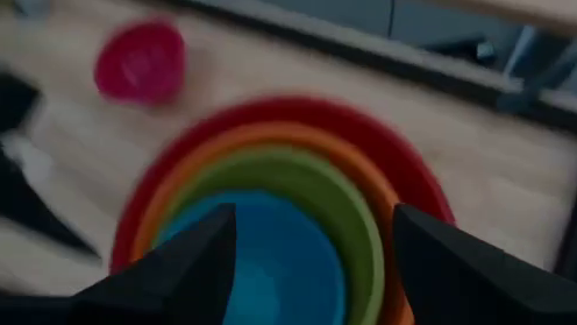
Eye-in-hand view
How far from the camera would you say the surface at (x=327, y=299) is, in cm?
29.6 cm
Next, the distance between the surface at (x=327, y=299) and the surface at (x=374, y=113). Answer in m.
0.207 m
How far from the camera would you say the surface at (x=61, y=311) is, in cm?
3.5 cm
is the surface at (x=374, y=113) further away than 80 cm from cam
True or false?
False
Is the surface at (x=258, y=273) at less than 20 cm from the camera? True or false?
False
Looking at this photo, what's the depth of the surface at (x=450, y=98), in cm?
40.2 cm
